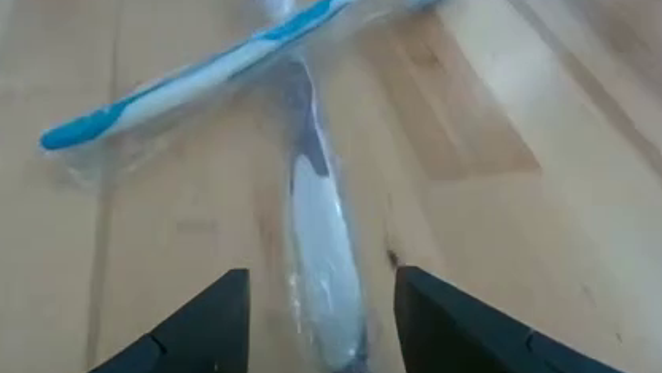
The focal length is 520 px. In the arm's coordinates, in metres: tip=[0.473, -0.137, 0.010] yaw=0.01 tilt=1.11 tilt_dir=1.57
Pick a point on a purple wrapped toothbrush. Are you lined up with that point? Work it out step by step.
Purple wrapped toothbrush: pixel (319, 259)
Spot straight below the gripper: (322, 325)
Gap right in the picture ~ 0.000 m
Gap up in the picture ~ 0.019 m
Picture right, in the arm's axes = (cos(yaw), sin(yaw)) = (cos(0.01), sin(0.01)) = (1.000, 0.010)
Picture up, in the arm's axes = (-sin(yaw), cos(yaw)) = (-0.010, 1.000)
Move = gap right * picture right + gap up * picture up = 0.000 * (1.000, 0.010) + 0.019 * (-0.010, 1.000) = (0.000, 0.019) m
New position = tip + move = (0.473, -0.137) + (0.000, 0.019) = (0.473, -0.118) m
Distance to move = sqrt(0.000**2 + 0.019**2) = 0.019 m
Lined up (within 0.02 m)? 0.019 < 0.02, so yes
